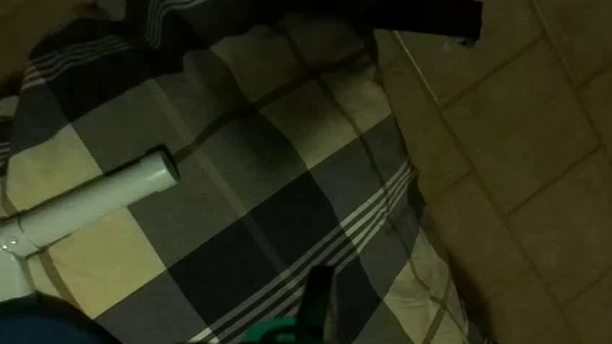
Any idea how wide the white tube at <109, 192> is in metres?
Around 0.032 m, I'd say.

